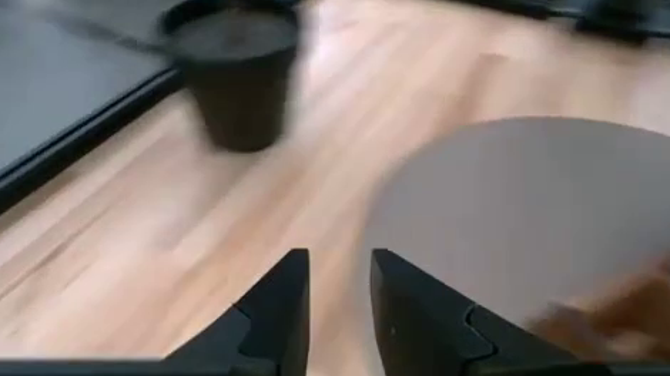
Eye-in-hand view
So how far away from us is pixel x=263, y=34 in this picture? Looking through the camera, pixel x=263, y=34 is about 14.5 inches away.
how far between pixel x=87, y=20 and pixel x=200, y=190 The vector from pixel x=87, y=20 to pixel x=200, y=190 has a length of 103.8 inches.
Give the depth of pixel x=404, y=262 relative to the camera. In this image, the depth of pixel x=404, y=262 is roughly 3.8 inches.
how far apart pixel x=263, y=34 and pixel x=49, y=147 In the real scene, pixel x=263, y=34 and pixel x=49, y=147 are separated by 7.7 inches, point to point.
